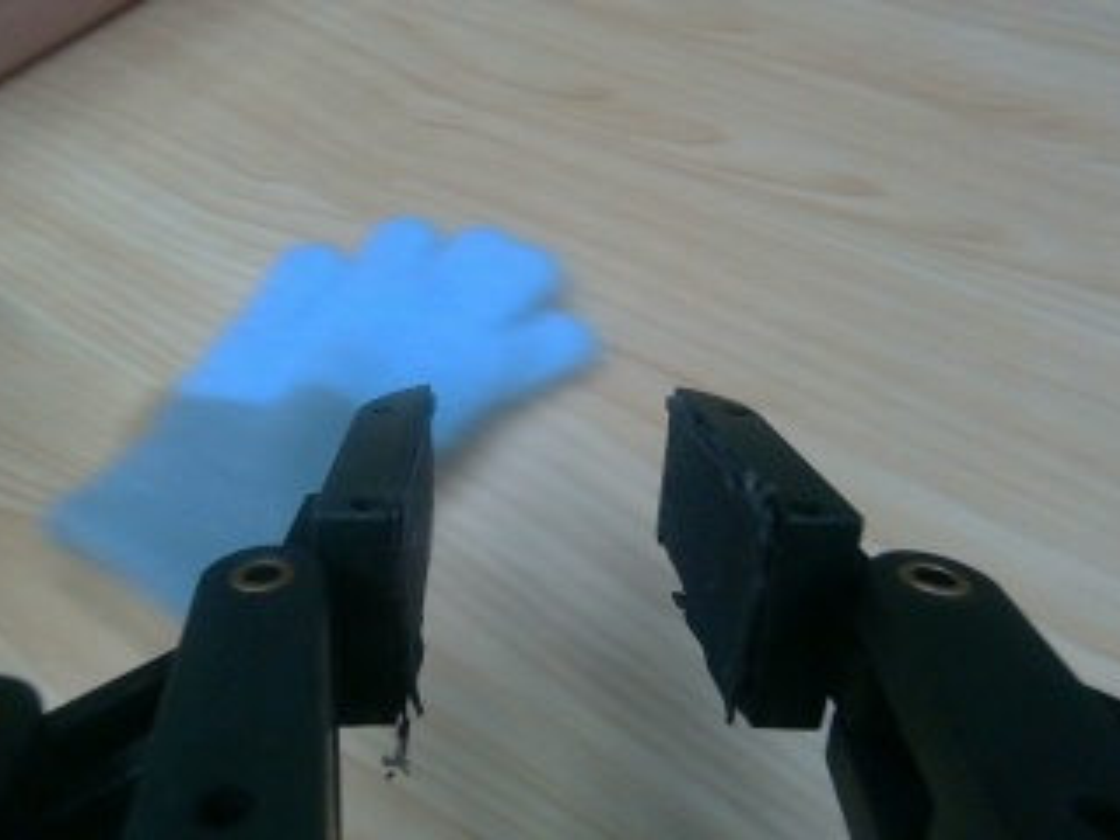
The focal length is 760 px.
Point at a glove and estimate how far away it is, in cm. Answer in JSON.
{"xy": [383, 351], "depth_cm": 18.3}
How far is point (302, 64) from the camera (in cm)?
27.5
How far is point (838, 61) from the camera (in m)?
0.267
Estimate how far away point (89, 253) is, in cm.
22.5
